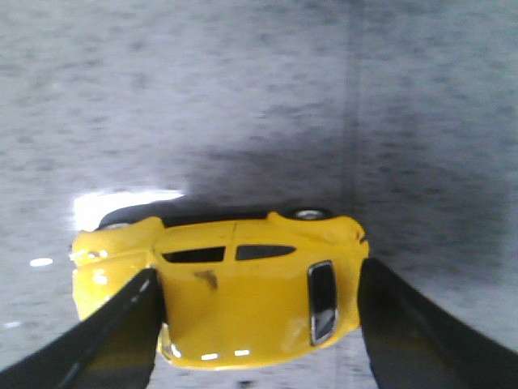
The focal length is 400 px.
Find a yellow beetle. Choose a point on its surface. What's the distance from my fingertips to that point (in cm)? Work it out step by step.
Where the fingertips would meet: pixel (266, 294), depth ≈ 11.7 cm
Yellow beetle: pixel (260, 291), depth ≈ 10.8 cm
Ahead = object depth - fingertip depth = 10.8 - 11.7 = -0.9 cm
Right of the fingertips ≈ -0.2 cm
Down from the fingertips ≈ -0.3 cm
Distance = sqrt(ahead^2 + right^2 + down^2) = sqrt((-0.9)^2 + (-0.2)^2 + (-0.3)^2) = 1.0 cm
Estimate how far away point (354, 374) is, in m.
0.160
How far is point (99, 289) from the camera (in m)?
0.116
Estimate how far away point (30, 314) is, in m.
0.156
